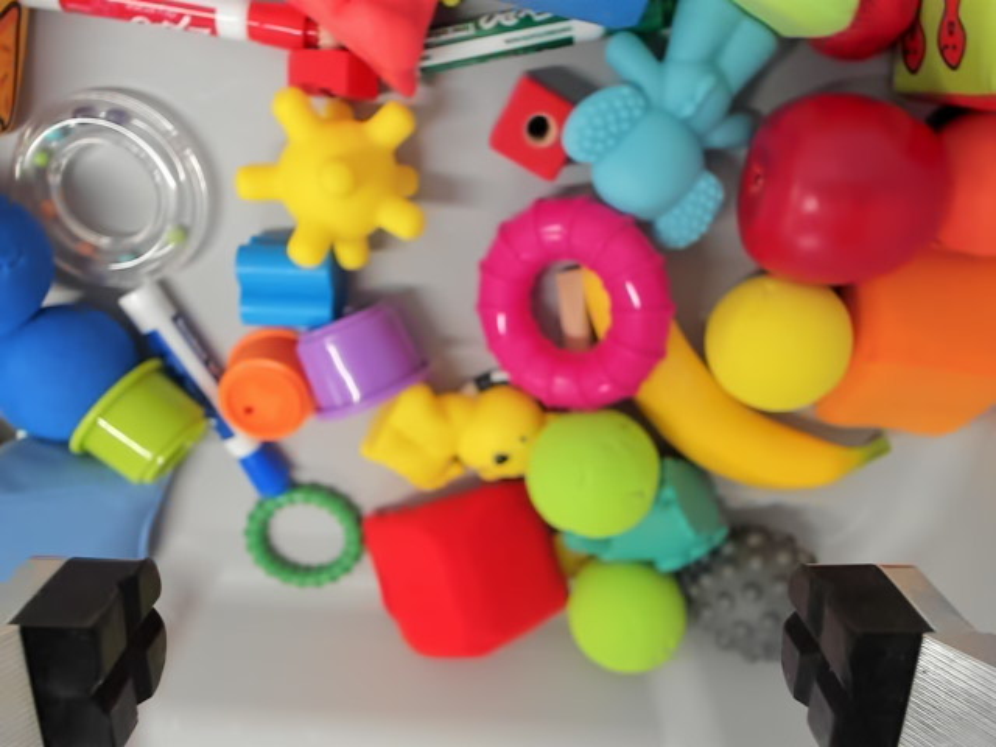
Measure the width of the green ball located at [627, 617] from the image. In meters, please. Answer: Close to 0.062 m.
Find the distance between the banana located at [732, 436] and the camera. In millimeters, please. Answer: It's roughly 363 mm from the lens.
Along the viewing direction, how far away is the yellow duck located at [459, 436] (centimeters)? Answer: Around 37.7 cm.
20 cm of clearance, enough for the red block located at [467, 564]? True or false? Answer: True
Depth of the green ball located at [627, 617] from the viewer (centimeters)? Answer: Roughly 38.6 cm from the viewpoint.
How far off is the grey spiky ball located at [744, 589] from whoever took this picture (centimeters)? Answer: I'd say 37.3 cm.
